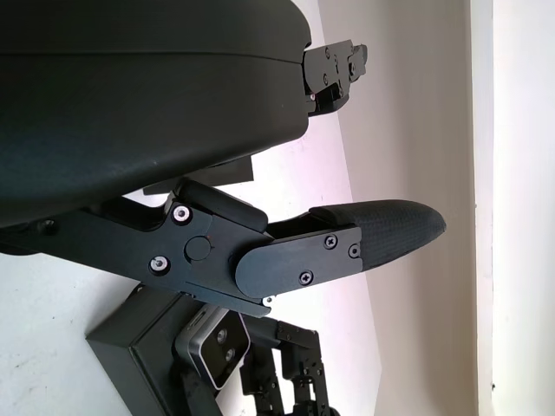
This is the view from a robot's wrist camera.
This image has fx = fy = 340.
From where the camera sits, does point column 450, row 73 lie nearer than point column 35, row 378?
No.
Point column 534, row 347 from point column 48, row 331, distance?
Between point column 534, row 347 and point column 48, row 331, the distance is 623 millimeters.
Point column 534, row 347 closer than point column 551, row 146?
No.
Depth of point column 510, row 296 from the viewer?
Relative to the camera, point column 510, row 296 sits at a depth of 491 millimeters.
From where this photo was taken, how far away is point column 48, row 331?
The scene depth at point column 48, row 331 is 153 millimeters.
